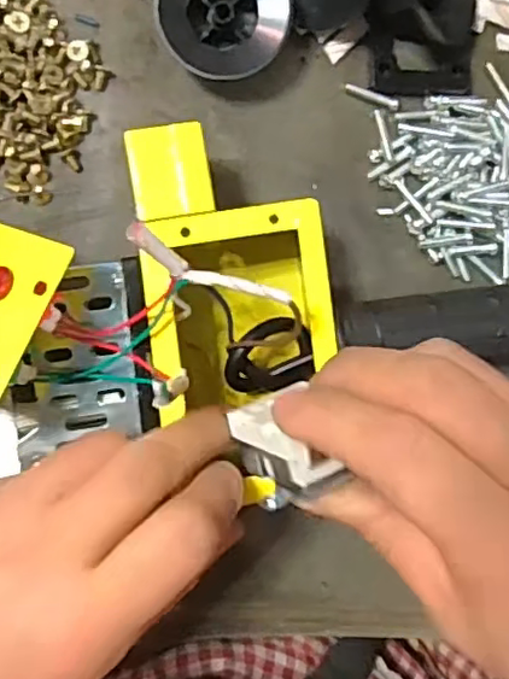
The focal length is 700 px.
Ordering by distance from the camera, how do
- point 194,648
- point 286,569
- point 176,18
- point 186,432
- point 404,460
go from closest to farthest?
1. point 404,460
2. point 186,432
3. point 176,18
4. point 286,569
5. point 194,648

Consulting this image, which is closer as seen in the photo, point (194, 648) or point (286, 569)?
point (286, 569)

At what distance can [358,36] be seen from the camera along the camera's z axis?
0.285 metres

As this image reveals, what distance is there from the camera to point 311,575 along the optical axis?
0.285 meters

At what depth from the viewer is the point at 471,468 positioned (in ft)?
0.555

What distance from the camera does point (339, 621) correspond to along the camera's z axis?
284 mm

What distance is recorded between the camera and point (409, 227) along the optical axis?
0.938 ft

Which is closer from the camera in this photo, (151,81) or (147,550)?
(147,550)

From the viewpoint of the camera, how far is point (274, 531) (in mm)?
283

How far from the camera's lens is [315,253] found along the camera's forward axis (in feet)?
0.776

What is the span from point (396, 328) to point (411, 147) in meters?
0.083

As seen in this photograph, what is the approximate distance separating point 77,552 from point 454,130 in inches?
8.29

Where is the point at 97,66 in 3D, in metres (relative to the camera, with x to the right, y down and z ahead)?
(-0.060, -0.104, 0.261)

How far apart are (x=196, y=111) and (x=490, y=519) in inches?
7.41

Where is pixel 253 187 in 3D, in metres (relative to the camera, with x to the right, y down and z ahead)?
(-0.001, -0.060, 0.277)

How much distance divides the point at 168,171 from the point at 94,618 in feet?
0.453

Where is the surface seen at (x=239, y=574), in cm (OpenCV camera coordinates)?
(-0.6, 9.1, 27.7)

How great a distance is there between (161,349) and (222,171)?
0.087 m

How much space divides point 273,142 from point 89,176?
2.91 inches

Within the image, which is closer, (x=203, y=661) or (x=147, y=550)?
(x=147, y=550)

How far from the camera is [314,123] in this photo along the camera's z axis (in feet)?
0.930

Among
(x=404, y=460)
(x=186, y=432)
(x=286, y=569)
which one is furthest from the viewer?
(x=286, y=569)

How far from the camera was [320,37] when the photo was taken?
283 mm
